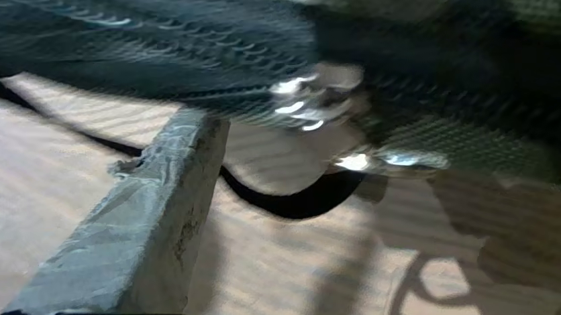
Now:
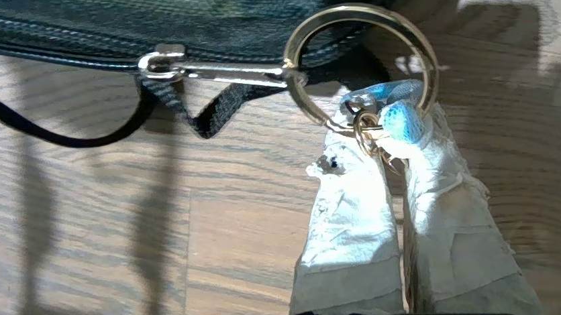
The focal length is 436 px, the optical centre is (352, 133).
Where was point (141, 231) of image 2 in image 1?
[320, 310]
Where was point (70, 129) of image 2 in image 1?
[258, 180]
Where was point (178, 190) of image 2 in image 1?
[376, 269]
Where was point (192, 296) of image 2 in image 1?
out of view
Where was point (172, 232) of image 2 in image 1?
out of view
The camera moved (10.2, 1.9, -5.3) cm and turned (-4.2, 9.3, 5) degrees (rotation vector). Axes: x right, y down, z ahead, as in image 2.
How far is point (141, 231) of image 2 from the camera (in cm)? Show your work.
Same point in image 1: (320, 310)
Lens distortion: small
With the camera's turn undone = (320, 310) rotated by (4.2, -9.3, -5) degrees = (264, 282)
Parallax in x = 264 - 141 = 123 px
Pixels from centre = 264 - 352 = -88 px
Depth = (focal length × move right - pixels from centre × move ahead) / parallax = (436 × 10.2 - (-88) × (-5.3)) / 123 = (4447.2 - 466.4) / 123 = 3980.8 / 123 = 32.4 cm
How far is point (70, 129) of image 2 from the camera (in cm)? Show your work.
Same point in image 1: (258, 180)
Lens distortion: small
With the camera's turn undone = (258, 180) rotated by (4.2, -9.3, -5) degrees = (185, 161)
Parallax in x = 185 - 70 = 115 px
Pixels from centre = 185 - 352 = -167 px
Depth = (focal length × move right - pixels from centre × move ahead) / parallax = (436 × 10.2 - (-167) × (-5.3)) / 115 = (4447.2 - 885.1) / 115 = 3562.1 / 115 = 31.0 cm
